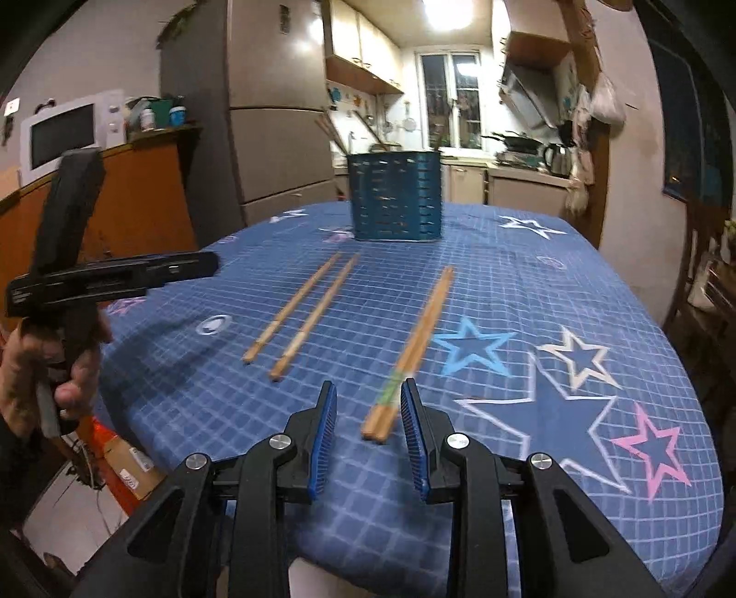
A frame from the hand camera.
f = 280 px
1. Need depth of the point at (133, 368) from the camera. Report lengths in cm. Leave out the unit.
20.4
2. Say the depth of the point at (355, 101). Report lengths in cm. Leave out the unit.
238.4
3. Which one is more in the foreground, the point at (490, 448) or the point at (224, 104)?
point at (490, 448)
4. Would you say the point at (270, 497) lies more than 10 centimeters from where the camera is? Return a boolean.
False
5. i need the depth for the point at (447, 131)
Report lengths in cm. Leave out the unit.
283.1
6. camera to the point at (232, 476) distance pls
Report lengths in cm. Leave out the unit.
6.6
7. How much is the distance from the point at (355, 101) to the point at (232, 476)? Report lengths in cm. Leave out the unit.
325.5
